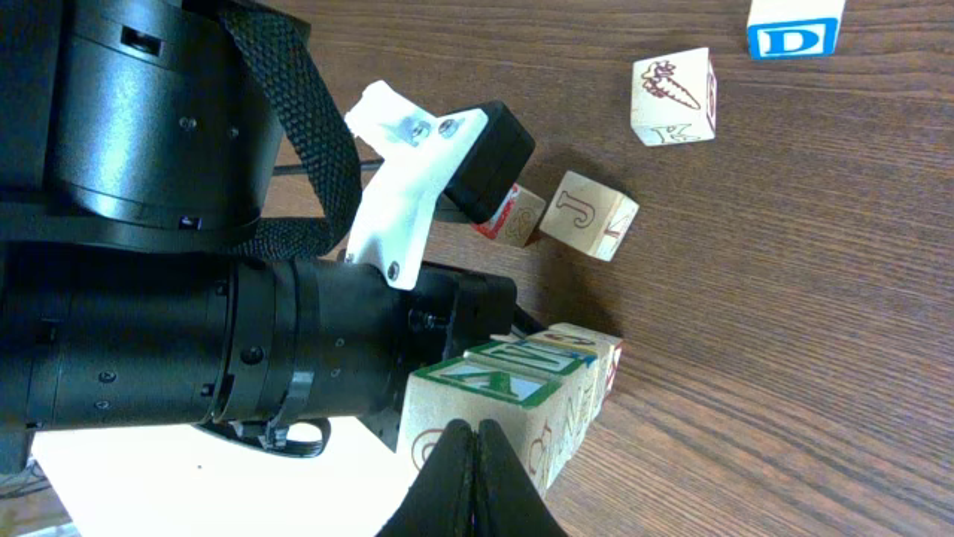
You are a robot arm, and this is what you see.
- Can you tell how far the light-wood block at <591, 214> is from the camera, in inches? A rough figure will do. Answer in a sentence.
- It's 8 inches away.
- would the light-wood block at <591, 214> be more than 2.4 inches across
- no
- Depth to the reddish sketch at <664, 88>, please. [inches] A rough figure will do. Tell me briefly.
- Depth: 8 inches.
